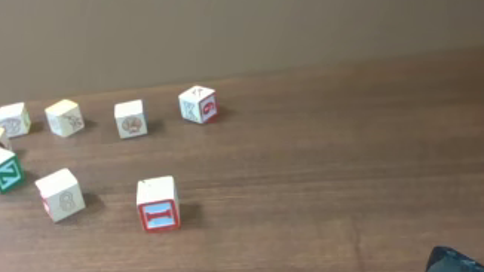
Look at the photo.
Prompt: Would a gripper nudging the white cube @ <58, 188> straight to the image's closest side edge push it right or left?
Response: left

Prompt: From the middle of the image, which direction, right or left, should a sideways sweep go so that it meets the white cube @ <58, 188> on its way to the border?
Response: left

